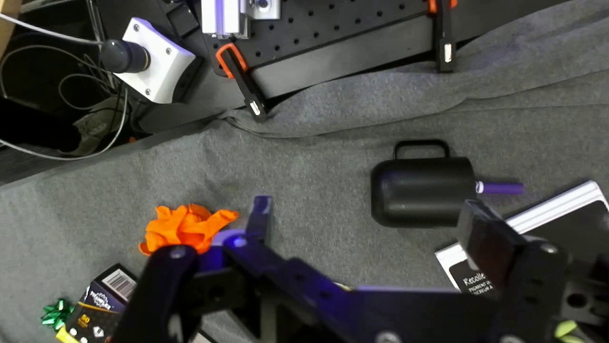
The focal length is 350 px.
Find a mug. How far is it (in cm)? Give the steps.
Pixel: (421, 190)
Edges: (371, 183), (475, 183)
Span in the image = 475 - 371 = 104 px
Physical span: about 10.9 cm
Distance from the camera = focal length * physical span / span in the image = 350 * 10.9 / 104 = 36.7 cm
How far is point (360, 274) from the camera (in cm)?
50.1
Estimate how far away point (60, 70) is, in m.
1.412
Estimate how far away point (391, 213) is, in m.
0.393
